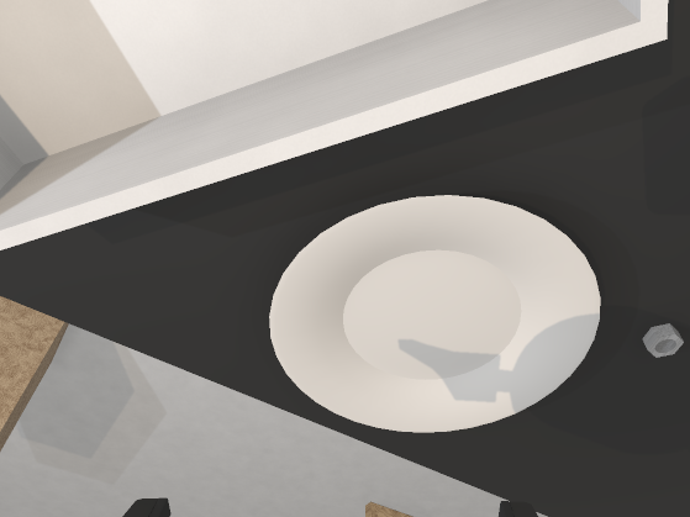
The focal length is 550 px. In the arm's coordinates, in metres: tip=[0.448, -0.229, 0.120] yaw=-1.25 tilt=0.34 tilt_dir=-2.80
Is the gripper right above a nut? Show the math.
Nut: pixel (663, 341)
Where the gripper would land: (353, 226)
Gap right in the picture ≈ 0.169 m
Gap up in the picture ≈ -0.081 m
Picture right, in the arm's axes = (cos(yaw), sin(yaw)) = (cos(-1.25), sin(-1.25)) = (0.315, -0.949)
Picture up, in the arm's axes = (-sin(yaw), cos(yaw)) = (0.949, 0.315)
Move = gap right · picture right + gap up · picture up = 0.169 · (0.315, -0.949) + (-0.081) · (0.949, 0.315) = (-0.024, -0.186) m
Goal = tip + move = (0.448, -0.229) + (-0.024, -0.186) = (0.424, -0.415) m
Distance to move = √((-0.024)² + (-0.186)²) = 0.188 m
Lined up (within 0.02 m)? 0.188 ≥ 0.02, so no
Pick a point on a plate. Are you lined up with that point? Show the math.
Plate: pixel (435, 314)
Where the gripper would land: (353, 226)
Gap right in the picture ≈ 0.041 m
Gap up in the picture ≈ -0.060 m
Picture right, in the arm's axes = (cos(yaw), sin(yaw)) = (cos(-1.25), sin(-1.25)) = (0.315, -0.949)
Picture up, in the arm's axes = (-sin(yaw), cos(yaw)) = (0.949, 0.315)
Move = gap right · picture right + gap up · picture up = 0.041 · (0.315, -0.949) + (-0.060) · (0.949, 0.315) = (-0.044, -0.058) m
Goal = tip + move = (0.448, -0.229) + (-0.044, -0.058) = (0.404, -0.287) m
Distance to move = √((-0.044)² + (-0.058)²) = 0.073 m
Lined up (within 0.02 m)? 0.073 ≥ 0.02, so no
